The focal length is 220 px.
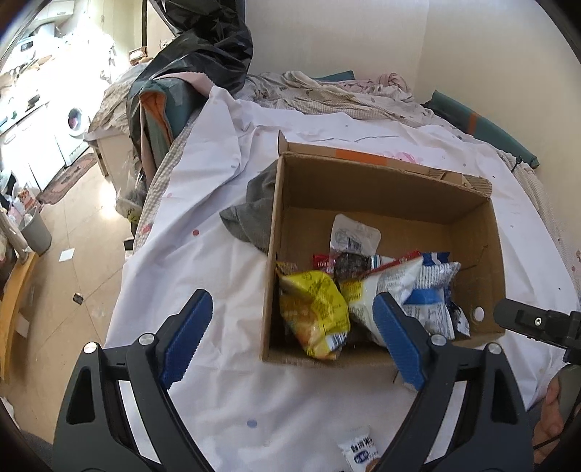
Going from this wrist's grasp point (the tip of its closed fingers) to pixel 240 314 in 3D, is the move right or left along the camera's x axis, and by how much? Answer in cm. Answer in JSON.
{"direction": "left", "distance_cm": 6.0}

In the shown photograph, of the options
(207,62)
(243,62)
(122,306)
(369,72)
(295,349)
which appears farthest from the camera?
(369,72)

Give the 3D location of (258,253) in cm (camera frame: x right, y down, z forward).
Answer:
(-4.7, 2.8, 30.6)

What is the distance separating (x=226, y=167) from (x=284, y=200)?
206 millimetres

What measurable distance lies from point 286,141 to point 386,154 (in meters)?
0.42

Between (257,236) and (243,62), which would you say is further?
(243,62)

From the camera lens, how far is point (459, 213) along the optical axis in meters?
0.26

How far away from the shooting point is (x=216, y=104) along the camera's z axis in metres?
0.42

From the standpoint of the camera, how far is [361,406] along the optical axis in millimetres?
179

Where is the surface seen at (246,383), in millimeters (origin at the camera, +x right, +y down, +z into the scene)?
(-47, 156, 191)

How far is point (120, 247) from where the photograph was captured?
844 millimetres

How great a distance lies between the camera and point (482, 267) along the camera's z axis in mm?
219

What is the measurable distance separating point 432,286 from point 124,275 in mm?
390

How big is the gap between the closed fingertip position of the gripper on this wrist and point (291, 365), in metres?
0.06

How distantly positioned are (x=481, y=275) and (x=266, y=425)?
31.9 centimetres

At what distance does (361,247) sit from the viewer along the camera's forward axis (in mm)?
273

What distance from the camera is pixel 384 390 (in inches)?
7.52

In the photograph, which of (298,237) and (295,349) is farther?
(298,237)

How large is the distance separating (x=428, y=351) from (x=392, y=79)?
162.8 cm

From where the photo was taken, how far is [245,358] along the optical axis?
21.0 cm

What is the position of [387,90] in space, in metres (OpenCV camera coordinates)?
(0.465, -0.693, 0.858)

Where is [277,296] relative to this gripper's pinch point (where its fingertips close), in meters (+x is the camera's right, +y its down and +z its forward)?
(-0.013, 0.023, 0.070)

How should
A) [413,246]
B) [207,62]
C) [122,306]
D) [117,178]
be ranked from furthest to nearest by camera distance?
[117,178]
[207,62]
[413,246]
[122,306]

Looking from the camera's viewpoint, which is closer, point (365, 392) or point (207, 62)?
point (365, 392)

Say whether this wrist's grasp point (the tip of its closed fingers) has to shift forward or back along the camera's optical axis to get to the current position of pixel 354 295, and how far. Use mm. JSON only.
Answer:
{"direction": "forward", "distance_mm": 71}

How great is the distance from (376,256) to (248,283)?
0.16 m

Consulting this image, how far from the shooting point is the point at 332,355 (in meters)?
0.15
